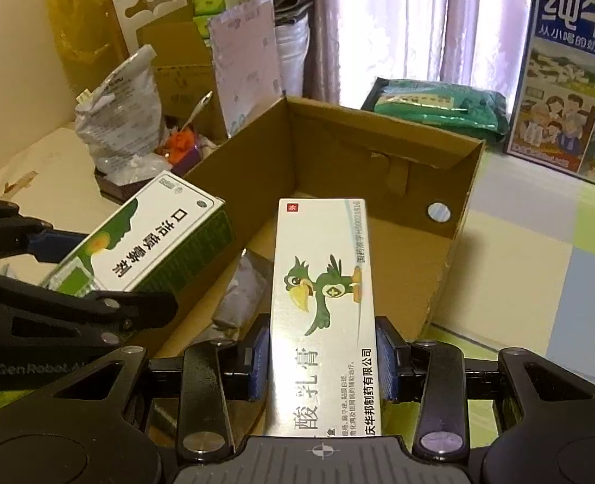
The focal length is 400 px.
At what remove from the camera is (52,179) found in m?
1.121

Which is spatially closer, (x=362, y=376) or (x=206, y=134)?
(x=362, y=376)

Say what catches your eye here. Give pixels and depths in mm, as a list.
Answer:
- white ointment box (321,314): 134 mm
- bench (568,265): 383 mm

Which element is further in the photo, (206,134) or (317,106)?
(206,134)

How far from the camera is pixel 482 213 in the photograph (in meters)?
0.452

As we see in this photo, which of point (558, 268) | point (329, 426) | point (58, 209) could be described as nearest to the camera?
point (329, 426)

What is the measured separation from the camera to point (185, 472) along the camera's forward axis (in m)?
0.052

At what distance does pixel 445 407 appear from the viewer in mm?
67

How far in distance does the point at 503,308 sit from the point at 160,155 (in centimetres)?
93.0

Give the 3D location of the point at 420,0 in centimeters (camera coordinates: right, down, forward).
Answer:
(43.8, -87.7, 124.1)

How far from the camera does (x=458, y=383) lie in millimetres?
75

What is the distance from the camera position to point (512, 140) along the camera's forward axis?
1.675 feet

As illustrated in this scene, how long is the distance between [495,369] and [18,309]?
0.145 metres

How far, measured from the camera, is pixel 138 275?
18.8cm

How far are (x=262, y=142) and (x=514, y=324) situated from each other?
30.9 centimetres

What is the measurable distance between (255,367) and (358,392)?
0.118 ft

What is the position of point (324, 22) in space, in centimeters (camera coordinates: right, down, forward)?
(9.9, -86.4, 143.1)

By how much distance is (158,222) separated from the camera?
207mm
